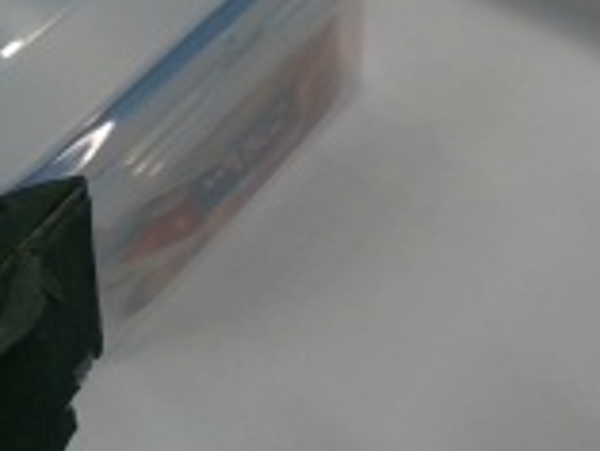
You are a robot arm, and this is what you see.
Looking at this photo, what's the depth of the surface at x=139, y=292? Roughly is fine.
Looking through the camera, the surface at x=139, y=292 is about 0.19 m away.
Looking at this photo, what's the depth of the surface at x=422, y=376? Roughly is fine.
Looking through the camera, the surface at x=422, y=376 is about 0.18 m away.
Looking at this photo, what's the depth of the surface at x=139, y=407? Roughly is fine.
Looking through the camera, the surface at x=139, y=407 is about 0.19 m away.
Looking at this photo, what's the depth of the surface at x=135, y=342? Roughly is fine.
Looking through the camera, the surface at x=135, y=342 is about 0.19 m away.
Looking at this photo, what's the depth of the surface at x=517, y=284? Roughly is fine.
Looking through the camera, the surface at x=517, y=284 is about 0.19 m away.
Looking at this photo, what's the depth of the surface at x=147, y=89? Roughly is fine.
Looking through the camera, the surface at x=147, y=89 is about 0.14 m away.
